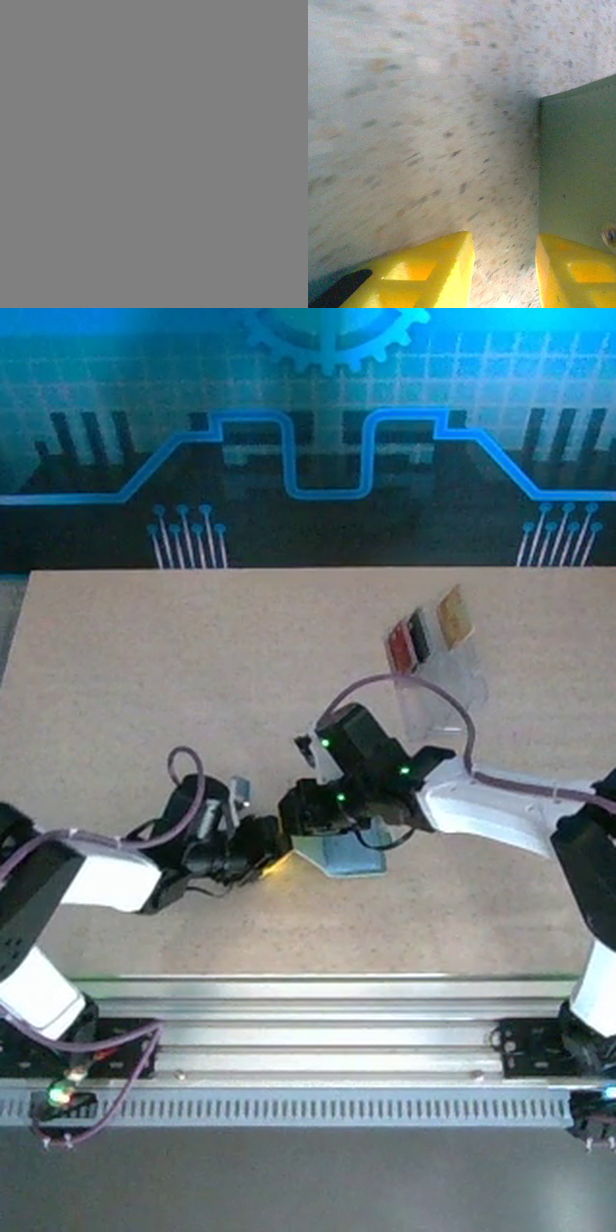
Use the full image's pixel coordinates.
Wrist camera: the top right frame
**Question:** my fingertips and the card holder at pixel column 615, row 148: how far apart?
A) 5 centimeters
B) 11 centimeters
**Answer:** A)

